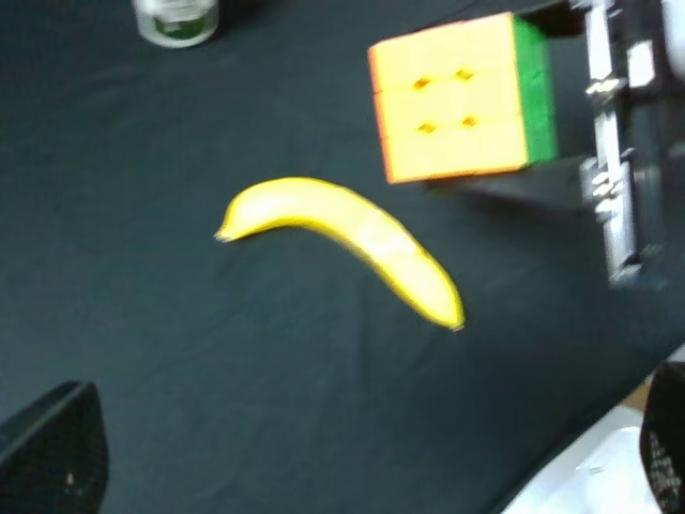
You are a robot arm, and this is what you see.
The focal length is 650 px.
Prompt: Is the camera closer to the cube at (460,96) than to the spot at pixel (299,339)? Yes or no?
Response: Yes.

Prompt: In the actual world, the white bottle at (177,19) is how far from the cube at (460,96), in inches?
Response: Approx. 12.1 in.

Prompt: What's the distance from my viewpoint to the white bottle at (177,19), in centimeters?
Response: Approx. 48.9 cm.

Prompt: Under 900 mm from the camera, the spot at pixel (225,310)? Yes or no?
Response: Yes.

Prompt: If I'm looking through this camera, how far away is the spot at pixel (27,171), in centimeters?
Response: Approx. 46.2 cm.

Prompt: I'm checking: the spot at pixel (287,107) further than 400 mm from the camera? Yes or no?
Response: Yes.

